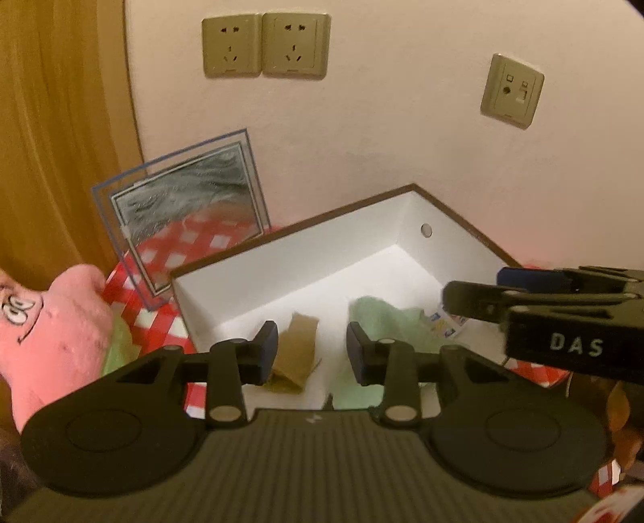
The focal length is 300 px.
Prompt: From where this photo was taken, how far away is the spot at pixel <460, 202> (millimetres)? Digits only.
Response: 427

Prompt: Find out if the spot at pixel <427, 330> is farther than 480 millimeters from the camera
Reply YES or NO.
Response: NO

Prompt: Quick sanity check: the spot at pixel <207, 31> more than 200 millimeters out from the camera? Reply YES or NO.
Response: YES

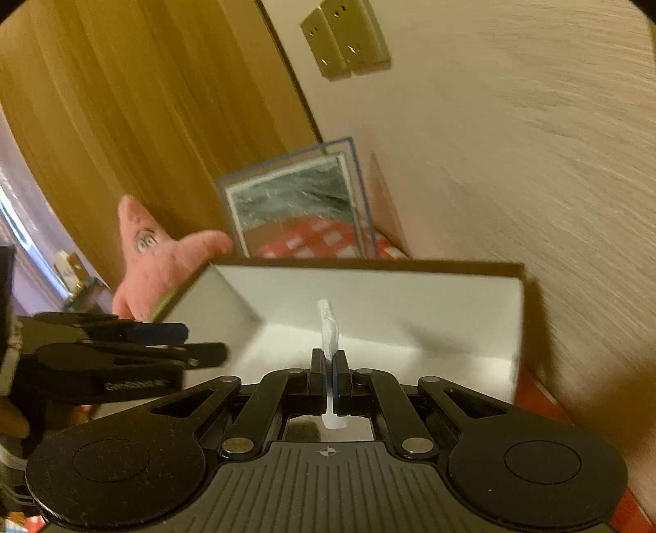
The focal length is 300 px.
Prompt: From where this photo was taken, how far away is the spot at pixel <501, 105> (millimetres)? Digits only.
Response: 134

Prompt: Find out if the spot at pixel <429, 121> is farther than 130 millimeters from the camera
Reply YES or NO.
Response: YES

Prompt: Quick sanity check: the spot at pixel <152, 304> more than 200 millimeters out from the camera? Reply YES or NO.
Response: YES

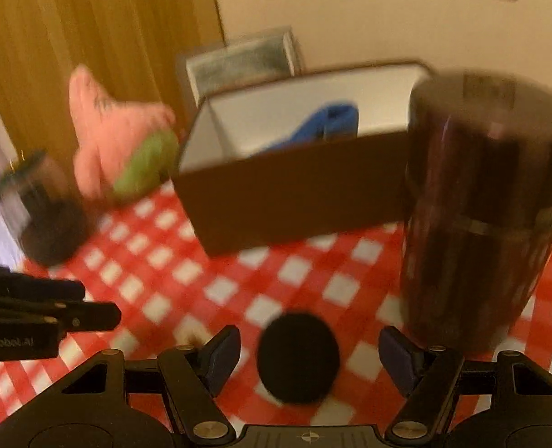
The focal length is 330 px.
Prompt: From where this photo was taken, how far away is the spot at pixel <383, 253> (millimetres)? Digits only.
Response: 334

Prompt: Find out if the spot at pixel <474, 388> is farther than 150 millimeters from the camera
Reply YES or NO.
Response: NO

Prompt: Quick sanity check: the spot at pixel <530, 137> more than 300 millimeters out from the camera? Reply YES or NO.
Response: NO

